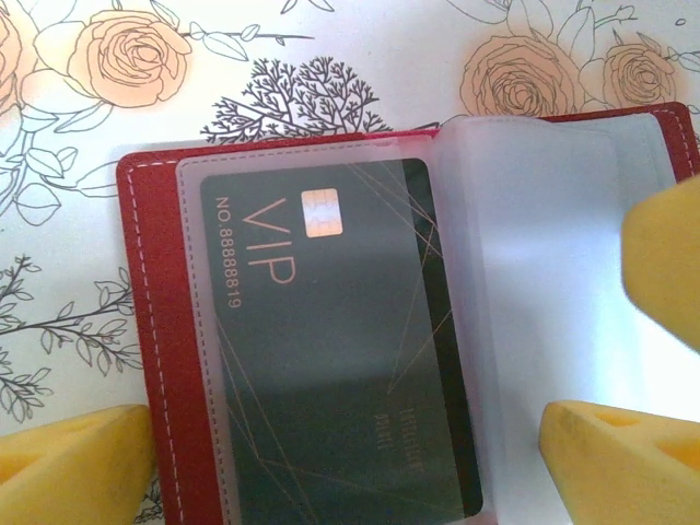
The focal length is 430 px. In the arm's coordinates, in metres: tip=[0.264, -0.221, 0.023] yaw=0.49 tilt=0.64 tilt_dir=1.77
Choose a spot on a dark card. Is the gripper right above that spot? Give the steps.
Dark card: pixel (348, 412)
Going straight down, the gripper lands at: (360, 417)
Error right in the image ≈ -0.003 m
Error up in the image ≈ 0.001 m
Image right, in the arm's axes = (cos(yaw), sin(yaw)) = (cos(0.49), sin(0.49)) = (0.882, 0.471)
Image up, in the arm's axes = (-sin(yaw), cos(yaw)) = (-0.471, 0.882)
Move = error right · image right + error up · image up = -0.003 · (0.882, 0.471) + 0.001 · (-0.471, 0.882) = (-0.003, -0.001) m
Goal = tip + move = (0.264, -0.221) + (-0.003, -0.001) = (0.261, -0.222) m
Length of the move = √((-0.003)² + (-0.001)²) = 0.003 m
Lined up (within 0.02 m)? 0.003 < 0.02, so yes
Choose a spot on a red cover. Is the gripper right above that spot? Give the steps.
Red cover: pixel (149, 199)
Going straight down, the gripper lands at: (360, 417)
Error right in the image ≈ -0.047 m
Error up in the image ≈ 0.049 m
Image right, in the arm's axes = (cos(yaw), sin(yaw)) = (cos(0.49), sin(0.49)) = (0.882, 0.471)
Image up, in the arm's axes = (-sin(yaw), cos(yaw)) = (-0.471, 0.882)
Move = error right · image right + error up · image up = -0.047 · (0.882, 0.471) + 0.049 · (-0.471, 0.882) = (-0.065, 0.021) m
Goal = tip + move = (0.264, -0.221) + (-0.065, 0.021) = (0.199, -0.200) m
Length of the move = √((-0.065)² + 0.021²) = 0.068 m
Lined up (within 0.02 m)? 0.068 ≥ 0.02, so no
